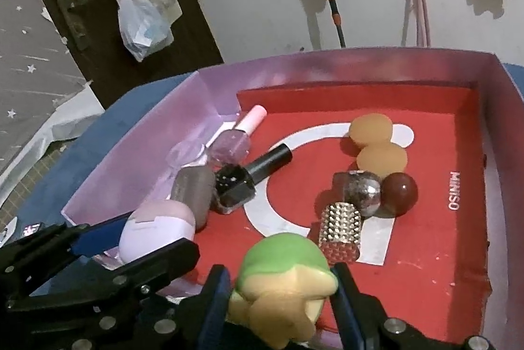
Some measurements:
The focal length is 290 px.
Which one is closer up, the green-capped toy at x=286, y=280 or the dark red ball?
The green-capped toy
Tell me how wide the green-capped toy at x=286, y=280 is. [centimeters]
3.4 cm
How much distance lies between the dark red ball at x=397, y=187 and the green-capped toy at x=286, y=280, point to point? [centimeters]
11.0 cm
